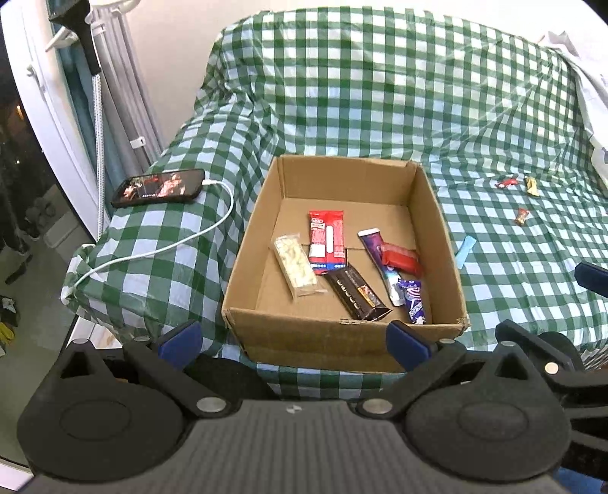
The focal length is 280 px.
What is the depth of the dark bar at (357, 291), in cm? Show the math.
Physical size ≈ 4.8 cm
Endpoints: (343, 304), (368, 283)
Size in the image = sqrt((368 - 343)^2 + (304 - 283)^2) = 33 px
Distance = focal length * physical size / size in the image = 280 * 4.8 / 33 = 40.7 cm
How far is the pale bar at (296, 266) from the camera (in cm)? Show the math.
Physical size ≈ 4.3 cm
Endpoints: (282, 272), (309, 261)
Size in the image = sqrt((309 - 282)^2 + (272 - 261)^2) = 29 px
Distance = focal length * physical size / size in the image = 280 * 4.3 / 29 = 41.5 cm
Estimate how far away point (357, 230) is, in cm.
50.3
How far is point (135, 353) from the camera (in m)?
0.08
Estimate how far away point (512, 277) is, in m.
0.42
